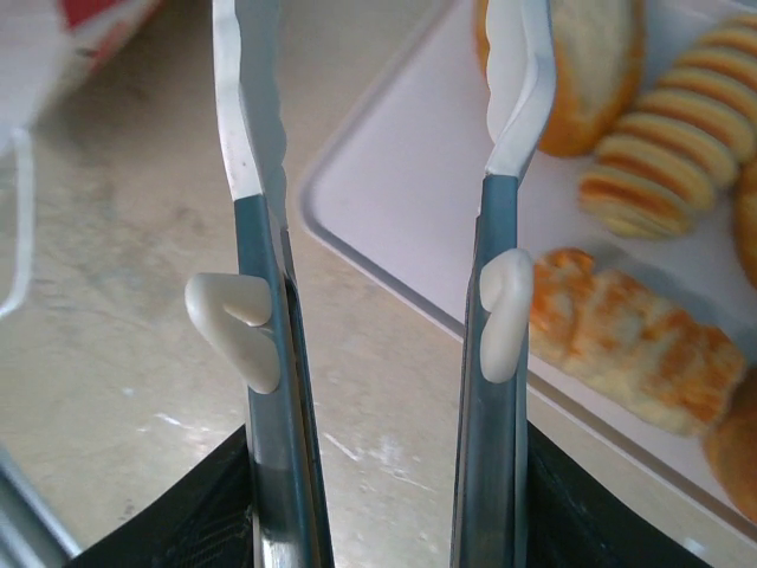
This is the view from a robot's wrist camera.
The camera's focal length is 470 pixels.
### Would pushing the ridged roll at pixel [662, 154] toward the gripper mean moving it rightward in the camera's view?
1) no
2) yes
1) no

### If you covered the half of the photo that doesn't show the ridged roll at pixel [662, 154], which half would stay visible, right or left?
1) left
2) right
2) right

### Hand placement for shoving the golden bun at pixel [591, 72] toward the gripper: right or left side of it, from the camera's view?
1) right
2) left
1) right

